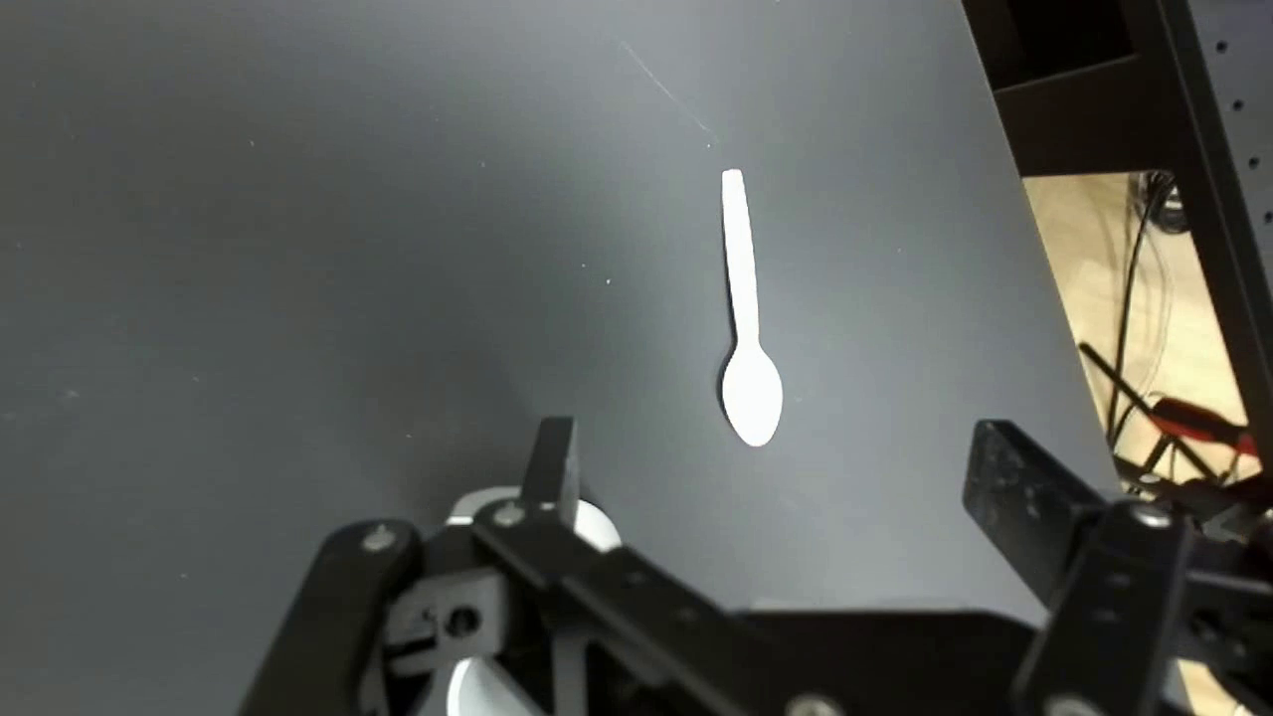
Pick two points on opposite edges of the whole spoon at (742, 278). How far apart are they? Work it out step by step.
Actual size: about 15.0 cm
Edges: (733, 169), (756, 446)
Size in the image = sqrt((756 - 733)^2 + (446 - 169)^2) = 278 px
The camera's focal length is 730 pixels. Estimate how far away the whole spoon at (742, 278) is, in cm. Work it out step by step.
Depth = focal length * actual size / size in the image = 730 * 15.0 / 278 = 39.4 cm
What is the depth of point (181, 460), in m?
0.392
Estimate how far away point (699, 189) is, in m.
0.379
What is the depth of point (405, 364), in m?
0.388
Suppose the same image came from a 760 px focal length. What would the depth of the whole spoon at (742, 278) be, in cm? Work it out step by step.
Depth = focal length * actual size / size in the image = 760 * 15.0 / 278 = 41.0 cm
